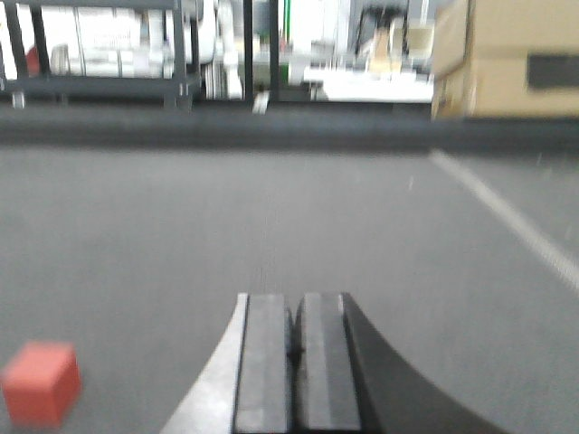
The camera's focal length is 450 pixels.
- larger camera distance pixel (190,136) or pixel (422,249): pixel (190,136)
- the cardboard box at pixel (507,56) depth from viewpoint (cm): 88.6
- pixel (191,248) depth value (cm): 55.5
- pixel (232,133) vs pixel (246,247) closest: pixel (246,247)
